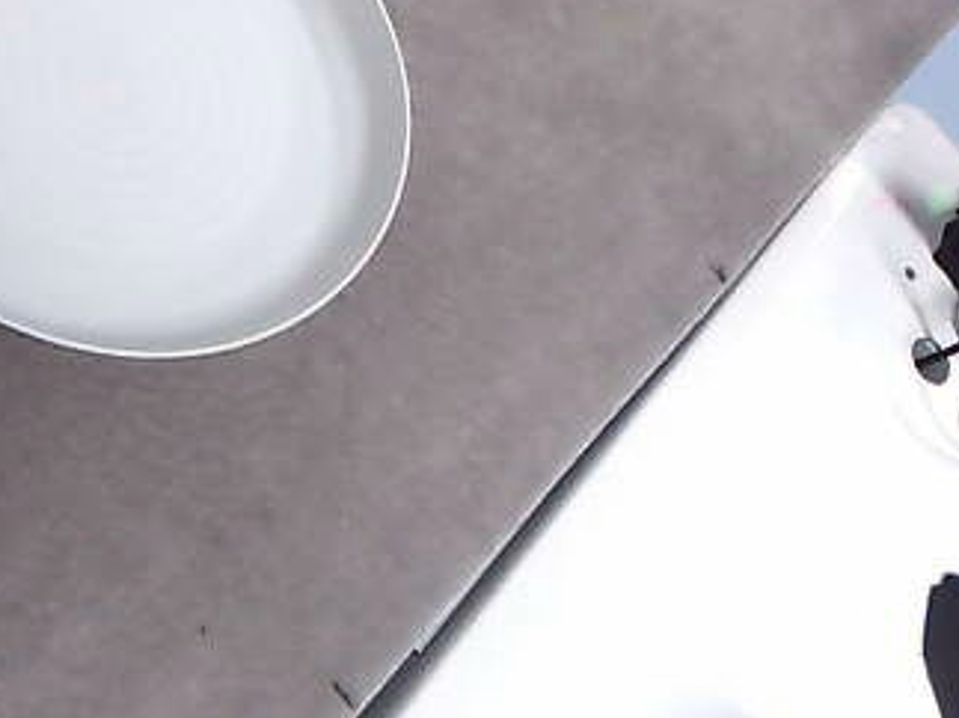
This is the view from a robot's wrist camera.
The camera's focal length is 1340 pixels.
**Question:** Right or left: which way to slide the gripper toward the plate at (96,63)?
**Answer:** left

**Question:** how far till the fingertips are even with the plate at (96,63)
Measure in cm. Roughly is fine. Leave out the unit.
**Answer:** 31

